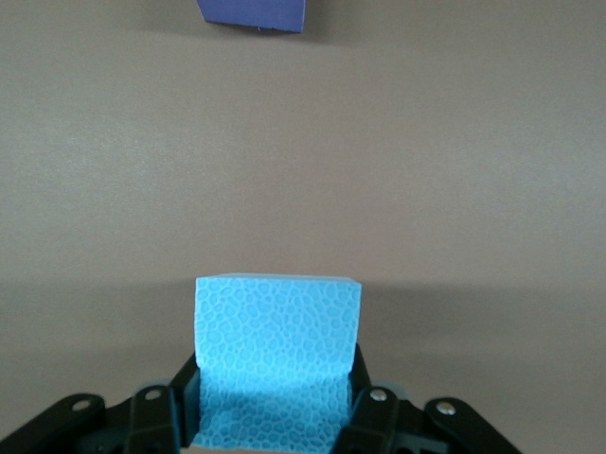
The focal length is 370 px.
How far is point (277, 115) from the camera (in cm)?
21.9
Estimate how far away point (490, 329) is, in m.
0.227
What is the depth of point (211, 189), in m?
0.216
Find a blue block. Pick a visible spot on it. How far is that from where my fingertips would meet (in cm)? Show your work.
Where the fingertips would meet: at (281, 361), depth ≈ 16.4 cm
Blue block: at (280, 14), depth ≈ 19.9 cm
Ahead = object depth - fingertip depth = 19.9 - 16.4 = 3.5 cm
Right of the fingertips ≈ -0.3 cm
Down from the fingertips ≈ -17.7 cm
Total distance = sqrt(ahead^2 + right^2 + down^2) = sqrt(3.5^2 + (-0.3)^2 + (-17.7)^2) = 18.0 cm
